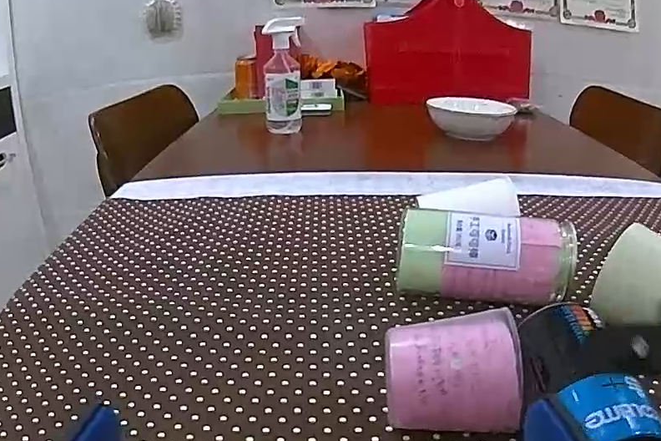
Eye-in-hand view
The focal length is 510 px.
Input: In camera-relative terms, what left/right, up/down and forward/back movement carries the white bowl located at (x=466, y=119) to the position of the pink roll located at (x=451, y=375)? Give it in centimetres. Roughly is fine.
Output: left: 19 cm / down: 30 cm / back: 60 cm
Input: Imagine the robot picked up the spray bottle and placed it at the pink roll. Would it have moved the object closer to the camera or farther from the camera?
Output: closer
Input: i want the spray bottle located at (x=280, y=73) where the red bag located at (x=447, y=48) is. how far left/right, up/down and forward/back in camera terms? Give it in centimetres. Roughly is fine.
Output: right: 38 cm / up: 17 cm / forward: 25 cm
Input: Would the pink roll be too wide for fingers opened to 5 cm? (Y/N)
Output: Y
